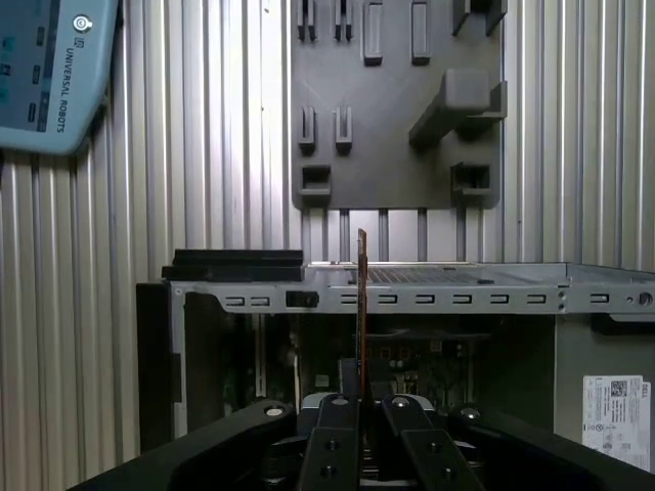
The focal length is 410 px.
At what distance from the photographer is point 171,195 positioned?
1.351ft

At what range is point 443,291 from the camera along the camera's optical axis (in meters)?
0.24

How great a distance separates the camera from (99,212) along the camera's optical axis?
0.41 metres

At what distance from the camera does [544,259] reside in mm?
407

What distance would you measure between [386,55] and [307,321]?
0.27m

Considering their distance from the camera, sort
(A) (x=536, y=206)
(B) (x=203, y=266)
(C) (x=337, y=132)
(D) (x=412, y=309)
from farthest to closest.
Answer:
(A) (x=536, y=206) > (C) (x=337, y=132) > (B) (x=203, y=266) > (D) (x=412, y=309)

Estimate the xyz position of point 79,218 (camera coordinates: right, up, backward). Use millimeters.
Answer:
(-256, 32, -412)

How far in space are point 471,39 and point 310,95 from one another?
0.17 m

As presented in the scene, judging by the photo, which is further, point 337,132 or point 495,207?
point 495,207

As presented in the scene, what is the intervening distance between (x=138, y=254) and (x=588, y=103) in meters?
0.48

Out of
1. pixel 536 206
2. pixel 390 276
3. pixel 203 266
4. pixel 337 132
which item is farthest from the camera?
pixel 536 206

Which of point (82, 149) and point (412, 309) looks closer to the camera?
point (412, 309)

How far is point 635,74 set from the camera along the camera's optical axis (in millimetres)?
401

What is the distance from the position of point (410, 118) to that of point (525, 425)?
1.123 ft

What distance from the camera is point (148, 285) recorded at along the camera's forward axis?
0.24 metres

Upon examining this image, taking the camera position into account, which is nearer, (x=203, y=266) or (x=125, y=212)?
(x=203, y=266)

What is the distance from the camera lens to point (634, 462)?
0.844ft

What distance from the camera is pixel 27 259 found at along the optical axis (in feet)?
1.36

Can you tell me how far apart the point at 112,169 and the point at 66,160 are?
4.7 centimetres

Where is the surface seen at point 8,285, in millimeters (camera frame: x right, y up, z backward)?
(-333, -37, -417)

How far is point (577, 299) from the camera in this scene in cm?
23.9

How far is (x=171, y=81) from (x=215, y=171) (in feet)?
0.33

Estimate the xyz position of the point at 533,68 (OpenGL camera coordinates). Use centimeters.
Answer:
(20.6, 18.3, -40.2)
